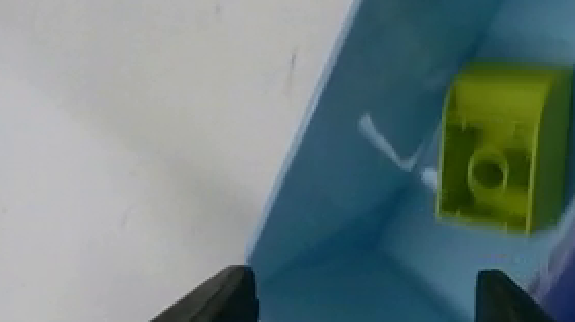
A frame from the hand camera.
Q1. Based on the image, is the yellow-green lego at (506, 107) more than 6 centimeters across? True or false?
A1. False

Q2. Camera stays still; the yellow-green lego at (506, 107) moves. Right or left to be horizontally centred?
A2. left

